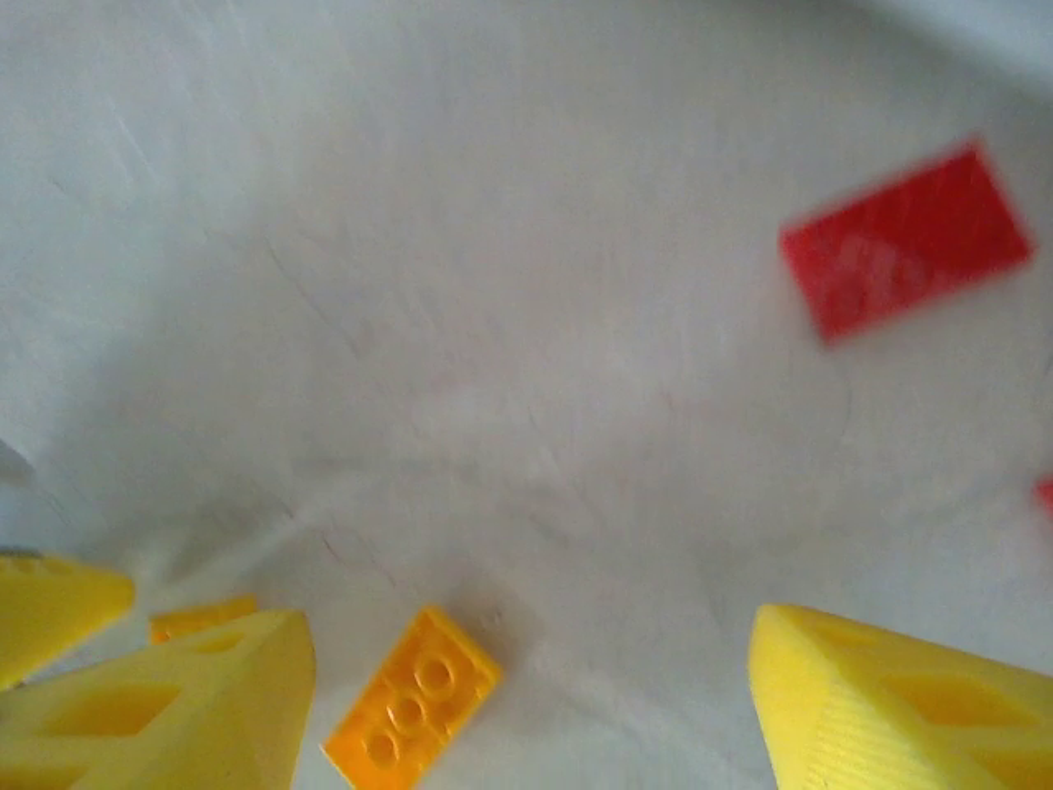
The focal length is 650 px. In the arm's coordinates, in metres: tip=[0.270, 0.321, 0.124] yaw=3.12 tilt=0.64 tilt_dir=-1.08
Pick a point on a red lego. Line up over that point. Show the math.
Red lego: at (938, 229)
Spot straight below the gripper: (654, 543)
Error right in the picture ≈ 0.074 m
Error up in the picture ≈ 0.080 m
Picture right, in the arm's axes = (cos(yaw), sin(yaw)) = (cos(3.12), sin(3.12)) = (-1.000, 0.022)
Picture up, in the arm's axes = (-sin(yaw), cos(yaw)) = (-0.022, -1.000)
Move = error right * picture right + error up * picture up = 0.074 * (-1.000, 0.022) + 0.080 * (-0.022, -1.000) = (-0.076, -0.078) m
New position = tip + move = (0.270, 0.321) + (-0.076, -0.078) = (0.194, 0.243) m
Distance to move = sqrt((-0.076)^2 + (-0.078)^2) = 0.109 m
Lined up to begin with (within 0.02 m)? 0.109 >= 0.02, so no
